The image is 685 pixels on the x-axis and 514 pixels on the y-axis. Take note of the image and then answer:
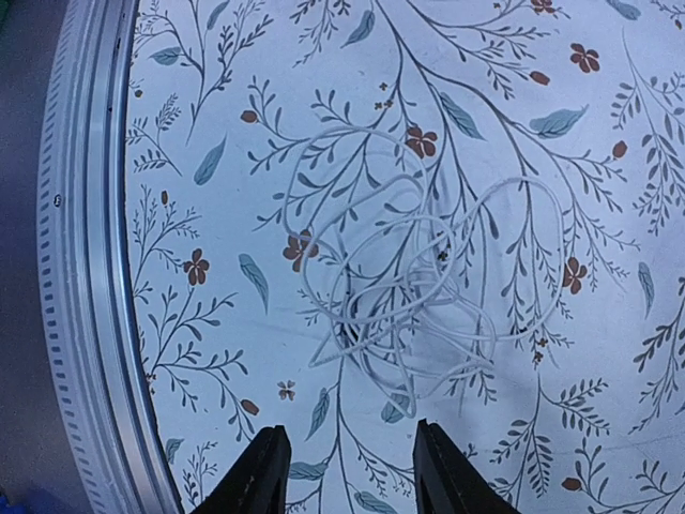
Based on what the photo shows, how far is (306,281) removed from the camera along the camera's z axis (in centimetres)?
16.8

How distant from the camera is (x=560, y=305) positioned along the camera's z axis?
0.135 meters

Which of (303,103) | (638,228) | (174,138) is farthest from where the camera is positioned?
(174,138)

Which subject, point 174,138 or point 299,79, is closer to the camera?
point 299,79

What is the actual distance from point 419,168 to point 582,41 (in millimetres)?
110

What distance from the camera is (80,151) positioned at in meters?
0.226

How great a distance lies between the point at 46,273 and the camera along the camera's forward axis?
0.236 metres

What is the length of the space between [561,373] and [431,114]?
128 millimetres

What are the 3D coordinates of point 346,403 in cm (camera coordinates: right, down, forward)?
(0.1, 6.9, 16.1)

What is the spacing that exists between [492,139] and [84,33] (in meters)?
0.365

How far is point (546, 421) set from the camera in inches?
5.27

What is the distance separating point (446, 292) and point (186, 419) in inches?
6.47

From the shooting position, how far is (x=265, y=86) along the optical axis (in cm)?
17.9

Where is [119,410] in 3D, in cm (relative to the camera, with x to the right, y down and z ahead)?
(-15.8, 11.0, 20.8)

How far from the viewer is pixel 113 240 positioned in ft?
0.688

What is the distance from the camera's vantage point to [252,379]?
17.6cm

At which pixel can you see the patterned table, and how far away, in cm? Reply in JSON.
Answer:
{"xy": [193, 353], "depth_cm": 18.7}

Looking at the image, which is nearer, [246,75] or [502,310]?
[502,310]
